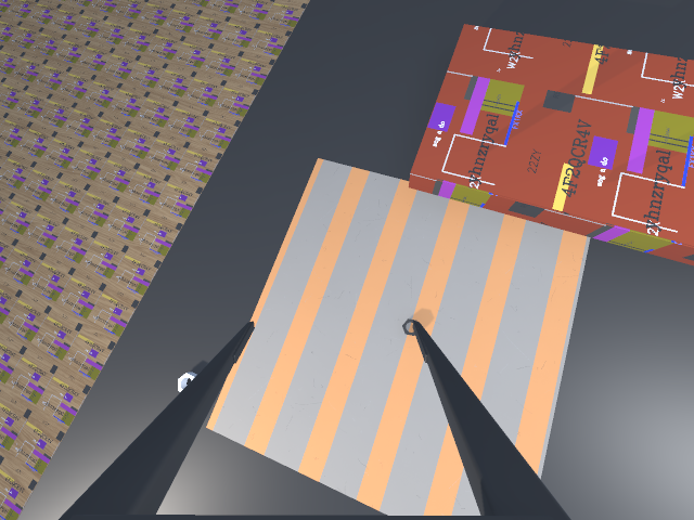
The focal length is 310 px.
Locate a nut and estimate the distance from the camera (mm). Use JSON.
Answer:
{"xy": [405, 327], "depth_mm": 262}

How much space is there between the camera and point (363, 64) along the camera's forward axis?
34.4cm

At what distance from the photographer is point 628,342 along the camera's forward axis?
245mm

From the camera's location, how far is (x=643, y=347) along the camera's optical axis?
24.3 cm

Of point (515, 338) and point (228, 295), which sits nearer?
point (515, 338)

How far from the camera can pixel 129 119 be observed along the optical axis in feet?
4.801

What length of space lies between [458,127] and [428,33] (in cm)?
14.6

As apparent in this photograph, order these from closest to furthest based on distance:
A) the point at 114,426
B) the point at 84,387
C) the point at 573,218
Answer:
the point at 573,218, the point at 114,426, the point at 84,387

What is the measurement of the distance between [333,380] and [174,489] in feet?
0.520

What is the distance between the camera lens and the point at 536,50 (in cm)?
28.8

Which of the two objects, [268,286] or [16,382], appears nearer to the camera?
[268,286]

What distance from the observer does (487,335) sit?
0.259 metres

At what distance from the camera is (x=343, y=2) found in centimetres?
37.0

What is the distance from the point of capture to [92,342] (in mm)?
1205

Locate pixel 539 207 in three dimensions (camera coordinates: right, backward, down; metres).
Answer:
(0.155, -0.253, -0.042)

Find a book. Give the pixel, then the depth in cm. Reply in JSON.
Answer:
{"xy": [567, 139], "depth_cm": 26.3}

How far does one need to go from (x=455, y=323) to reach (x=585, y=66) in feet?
0.836

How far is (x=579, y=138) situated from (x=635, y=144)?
42 millimetres

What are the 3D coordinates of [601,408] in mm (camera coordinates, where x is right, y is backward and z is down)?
(191, -236, 112)
